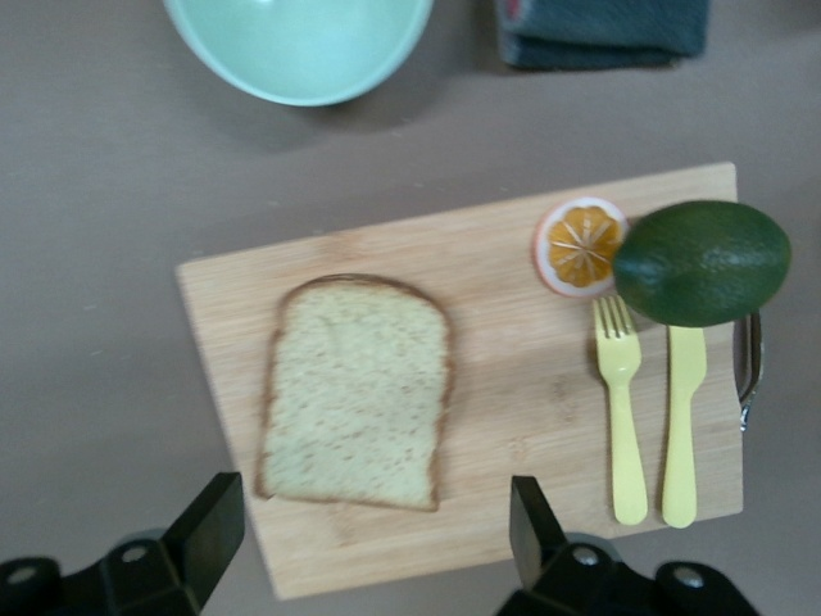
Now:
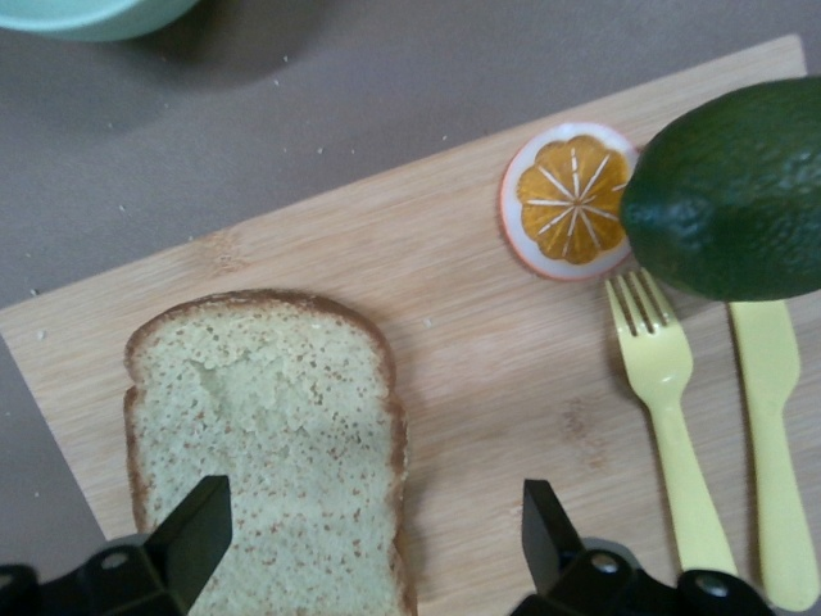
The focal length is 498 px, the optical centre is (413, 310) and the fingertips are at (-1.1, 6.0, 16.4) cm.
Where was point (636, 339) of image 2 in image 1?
[608, 340]
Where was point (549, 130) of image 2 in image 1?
[574, 199]
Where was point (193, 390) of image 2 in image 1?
[319, 336]
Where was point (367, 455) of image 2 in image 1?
[426, 393]
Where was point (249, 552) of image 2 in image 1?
[336, 449]
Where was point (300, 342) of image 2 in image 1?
[397, 314]
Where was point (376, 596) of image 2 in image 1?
[415, 488]
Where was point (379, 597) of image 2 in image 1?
[417, 489]
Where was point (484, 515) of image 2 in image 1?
[490, 445]
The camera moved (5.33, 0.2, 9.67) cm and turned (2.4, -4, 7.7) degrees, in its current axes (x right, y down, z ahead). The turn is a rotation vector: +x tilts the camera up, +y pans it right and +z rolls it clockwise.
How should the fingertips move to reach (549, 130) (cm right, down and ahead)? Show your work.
Same point in image 1: (574, 199)
Lens distortion: small
Without the rotation = (574, 199) rotated by (-2.4, 4, -7.7) degrees = (596, 195)
Shift in y = 195 - 130 = 65 px
Pixels from centre = 195 - 310 = -115 px
Depth = (focal length · move down - pixels from centre · move ahead) / shift = (498 · 0.2 - (-115) · 9.67) / 65 = (99.6 - (-1112.05)) / 65 = 1211.65 / 65 = 18.6 cm
Right of the camera = (x - centre x) · depth / focal length = (549 - 413) · 18.6 / 498 = 5.1 cm
Down from the camera = (y - centre y) · depth / focal length = (130 - 310) · 18.6 / 498 = -6.7 cm
Offset = (right, down, depth) - fingertips = (5.1, -6.7, 18.6) - (-1.1, 6.0, 16.4) = (6.2, -12.7, 2.2) cm
Between the fingers? no
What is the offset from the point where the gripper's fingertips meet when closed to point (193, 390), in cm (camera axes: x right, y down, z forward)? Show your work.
Same point in image 1: (319, 336)
Lens distortion: small
Without the rotation = (319, 336) rotated by (-2.4, 4, -7.7) degrees = (360, 367)
Shift in x = 360 - 193 = 167 px
Pixels from centre = 360 - 413 = -53 px
Depth = (focal length · move right - pixels from centre · move ahead) / shift = (498 · 5.33 - (-53) · 9.67) / 167 = (2654.34 - (-512.51)) / 167 = 3166.85 / 167 = 19.0 cm
Right of the camera = (x - centre x) · depth / focal length = (193 - 413) · 19.0 / 498 = -8.4 cm
Down from the camera = (y - centre y) · depth / focal length = (390 - 310) · 19.0 / 498 = 3.1 cm
Offset = (right, down, depth) - fingertips = (-8.4, 3.1, 19.0) - (-1.1, 6.0, 16.4) = (-7.3, -2.9, 2.6) cm
Between the fingers? no
